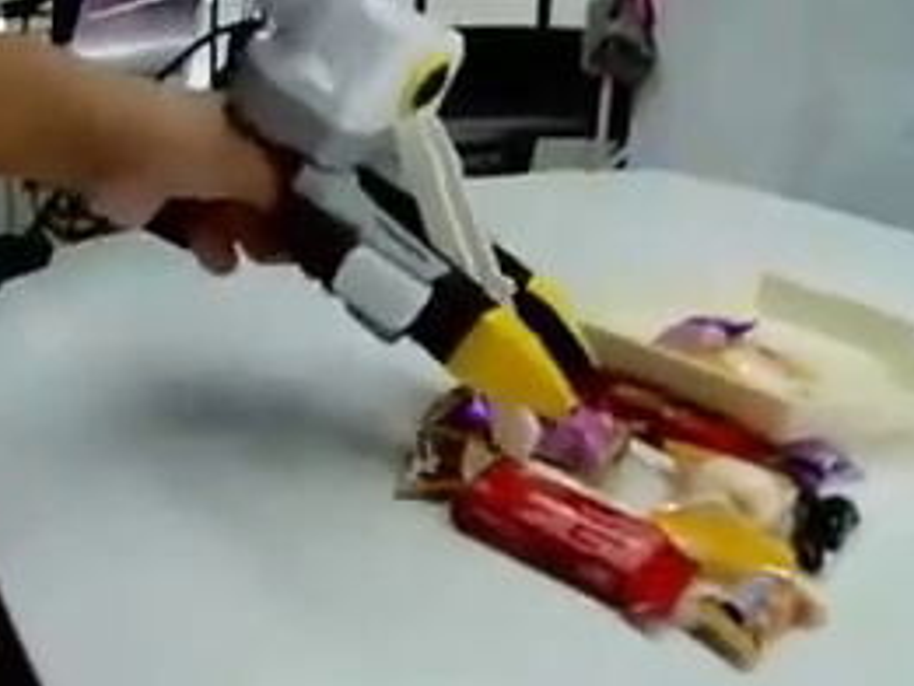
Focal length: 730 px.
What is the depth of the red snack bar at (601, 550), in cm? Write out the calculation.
Physical span: about 7.8 cm
Edges: (475, 483), (685, 595)
Span in the image = sqrt((685 - 475)^2 + (595 - 483)^2) = 238 px
Depth = focal length * physical span / span in the image = 730 * 7.8 / 238 = 23.9 cm
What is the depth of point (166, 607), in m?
0.200
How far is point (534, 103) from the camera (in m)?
2.941
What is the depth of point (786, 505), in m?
0.253
